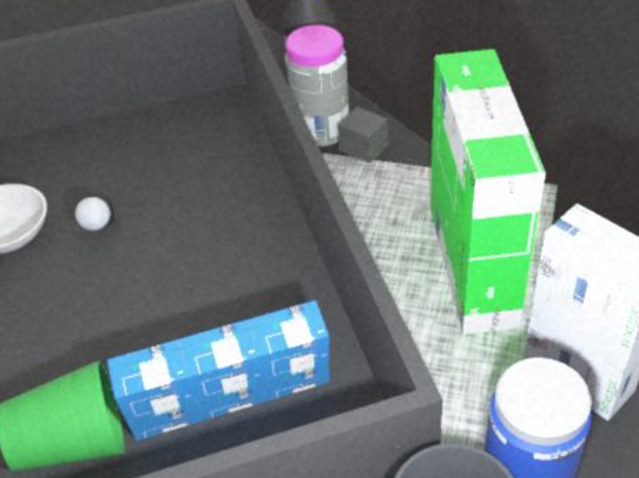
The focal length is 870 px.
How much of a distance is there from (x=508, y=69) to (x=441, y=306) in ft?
1.907

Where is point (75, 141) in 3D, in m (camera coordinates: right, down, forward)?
(-0.286, -0.114, 1.028)

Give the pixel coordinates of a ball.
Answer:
(91,213)

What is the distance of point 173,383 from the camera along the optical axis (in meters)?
0.678

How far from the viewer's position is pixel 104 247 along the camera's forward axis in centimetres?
90.2

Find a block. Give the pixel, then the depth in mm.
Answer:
(363, 134), 946 mm

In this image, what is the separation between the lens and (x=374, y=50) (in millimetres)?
1561

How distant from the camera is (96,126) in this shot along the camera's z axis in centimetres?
104.6

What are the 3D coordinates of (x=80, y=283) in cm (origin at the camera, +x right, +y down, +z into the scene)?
(-23.7, 4.5, 86.9)

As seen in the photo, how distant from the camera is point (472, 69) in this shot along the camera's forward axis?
2.480 feet

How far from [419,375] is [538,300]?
0.140 meters

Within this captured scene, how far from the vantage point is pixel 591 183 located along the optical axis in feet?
4.092

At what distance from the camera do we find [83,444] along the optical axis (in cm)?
68.3

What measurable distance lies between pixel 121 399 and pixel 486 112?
372mm

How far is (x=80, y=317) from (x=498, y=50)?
75.1 centimetres

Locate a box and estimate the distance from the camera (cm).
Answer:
(221, 370), 68.7 cm

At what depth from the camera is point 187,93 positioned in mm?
1072
